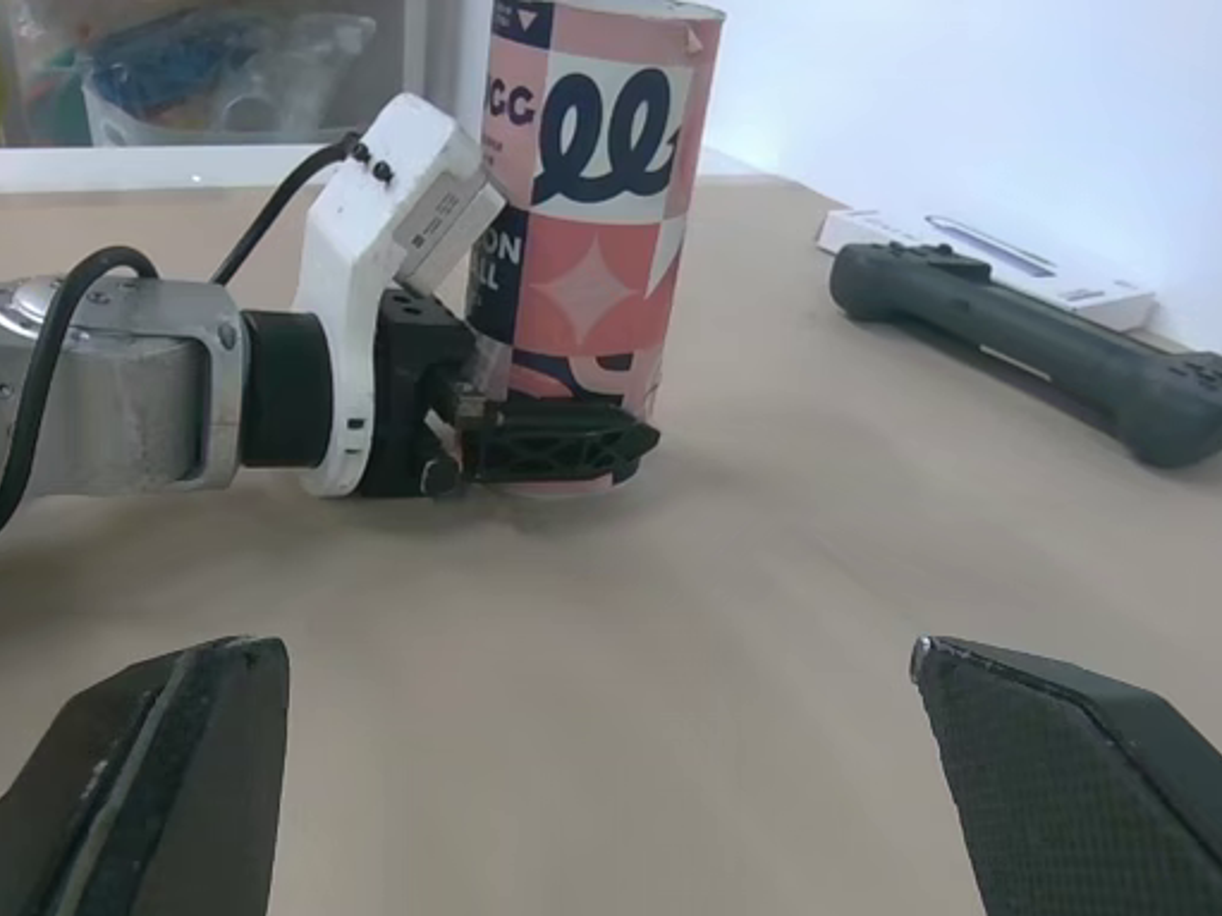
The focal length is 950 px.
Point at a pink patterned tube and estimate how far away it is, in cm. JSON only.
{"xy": [596, 82], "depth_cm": 25.8}
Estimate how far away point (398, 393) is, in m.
0.29
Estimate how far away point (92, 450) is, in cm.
26.0
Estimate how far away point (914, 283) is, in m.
0.51
